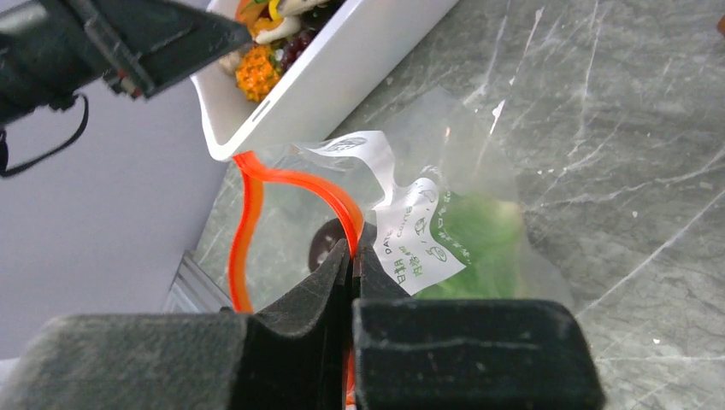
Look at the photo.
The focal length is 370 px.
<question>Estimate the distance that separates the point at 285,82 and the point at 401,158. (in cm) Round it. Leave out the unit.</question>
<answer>17</answer>
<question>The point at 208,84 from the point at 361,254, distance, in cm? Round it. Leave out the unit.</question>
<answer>58</answer>
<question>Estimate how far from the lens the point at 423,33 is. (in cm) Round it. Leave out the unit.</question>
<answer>50</answer>
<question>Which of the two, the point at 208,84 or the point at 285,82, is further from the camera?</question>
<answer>point at 208,84</answer>
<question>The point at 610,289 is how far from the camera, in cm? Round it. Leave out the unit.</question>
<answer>33</answer>
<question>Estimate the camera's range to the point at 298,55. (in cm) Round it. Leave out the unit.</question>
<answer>52</answer>
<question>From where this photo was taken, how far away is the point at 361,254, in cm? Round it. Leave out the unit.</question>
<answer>13</answer>
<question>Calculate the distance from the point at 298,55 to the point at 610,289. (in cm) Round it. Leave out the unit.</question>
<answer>47</answer>
